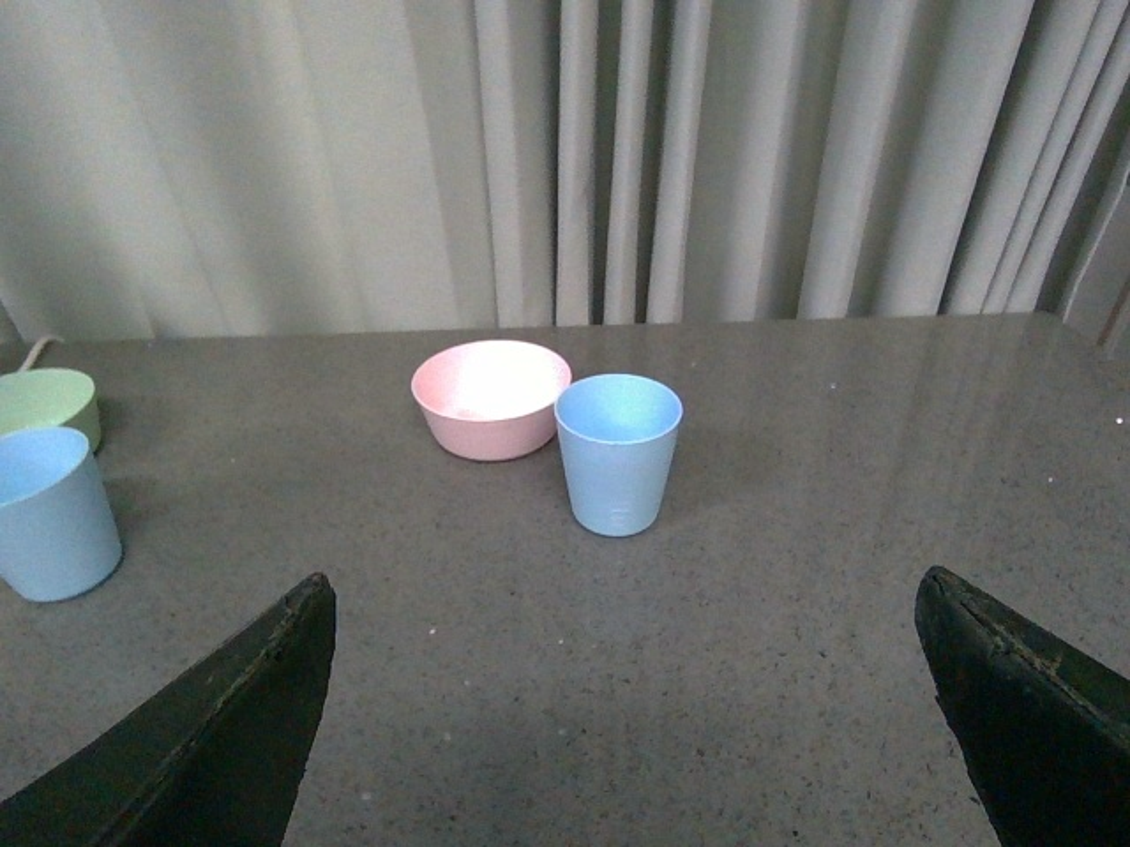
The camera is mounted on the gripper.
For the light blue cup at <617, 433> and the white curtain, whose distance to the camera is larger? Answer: The white curtain.
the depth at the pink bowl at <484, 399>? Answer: 57.6 cm.
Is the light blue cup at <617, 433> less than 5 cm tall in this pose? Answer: No.
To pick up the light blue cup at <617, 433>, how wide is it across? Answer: 6.3 cm.
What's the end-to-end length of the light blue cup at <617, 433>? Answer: 10.2 cm.
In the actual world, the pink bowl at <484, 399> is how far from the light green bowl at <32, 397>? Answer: 36.0 cm.
